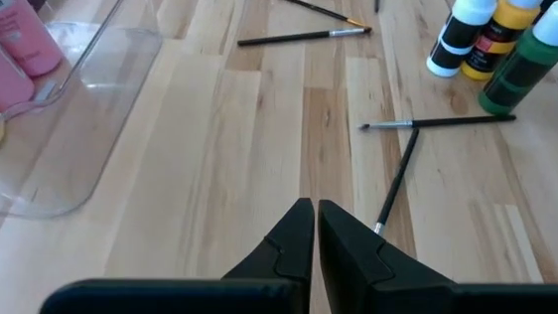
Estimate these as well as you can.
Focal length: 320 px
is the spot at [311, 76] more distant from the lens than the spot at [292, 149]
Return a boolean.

True

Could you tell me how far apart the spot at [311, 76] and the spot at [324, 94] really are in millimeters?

28

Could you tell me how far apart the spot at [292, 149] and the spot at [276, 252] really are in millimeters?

215

